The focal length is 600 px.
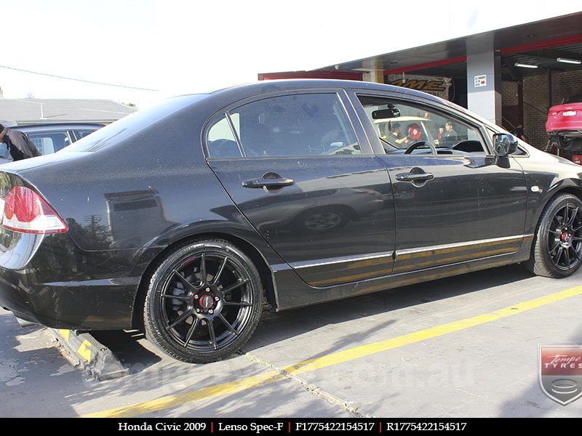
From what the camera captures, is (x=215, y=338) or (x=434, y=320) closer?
(x=215, y=338)

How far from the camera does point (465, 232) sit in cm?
435

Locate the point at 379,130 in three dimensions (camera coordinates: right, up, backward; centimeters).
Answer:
(64, 63, -431)

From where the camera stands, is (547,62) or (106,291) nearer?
(106,291)

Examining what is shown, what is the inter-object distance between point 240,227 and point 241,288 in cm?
37

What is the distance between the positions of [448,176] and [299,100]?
1.22 meters

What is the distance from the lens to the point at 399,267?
407 centimetres

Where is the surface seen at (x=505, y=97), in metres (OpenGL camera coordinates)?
(9.25, 5.18, -25.73)

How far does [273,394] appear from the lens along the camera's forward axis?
118 inches

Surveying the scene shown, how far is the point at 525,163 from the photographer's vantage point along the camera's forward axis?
479 cm

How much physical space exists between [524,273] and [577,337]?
5.75ft

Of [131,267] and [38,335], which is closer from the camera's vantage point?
[131,267]

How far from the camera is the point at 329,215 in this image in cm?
372

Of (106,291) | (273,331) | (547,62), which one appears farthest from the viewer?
(547,62)

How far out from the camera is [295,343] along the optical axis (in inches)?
149

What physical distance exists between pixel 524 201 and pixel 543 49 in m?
13.8

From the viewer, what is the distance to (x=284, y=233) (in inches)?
141

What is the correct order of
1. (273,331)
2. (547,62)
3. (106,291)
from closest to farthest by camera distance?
(106,291), (273,331), (547,62)

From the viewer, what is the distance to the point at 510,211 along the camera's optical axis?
4601 mm

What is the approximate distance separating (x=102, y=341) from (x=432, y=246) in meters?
2.31

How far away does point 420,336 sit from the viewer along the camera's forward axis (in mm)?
3793

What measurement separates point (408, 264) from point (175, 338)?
1684mm

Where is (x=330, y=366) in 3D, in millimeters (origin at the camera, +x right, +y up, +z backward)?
(221, -828, -3332)
